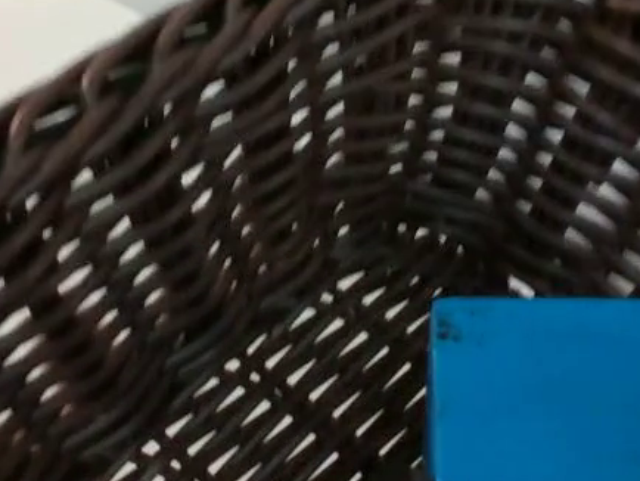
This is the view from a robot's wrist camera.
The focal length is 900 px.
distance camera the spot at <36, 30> About 520mm
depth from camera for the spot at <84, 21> About 527mm
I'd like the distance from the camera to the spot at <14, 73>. About 498mm
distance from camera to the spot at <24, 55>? About 507mm
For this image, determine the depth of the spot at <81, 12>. About 532mm
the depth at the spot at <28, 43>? About 513mm
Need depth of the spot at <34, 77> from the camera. About 497mm
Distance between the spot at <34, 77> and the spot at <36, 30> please About 38mm
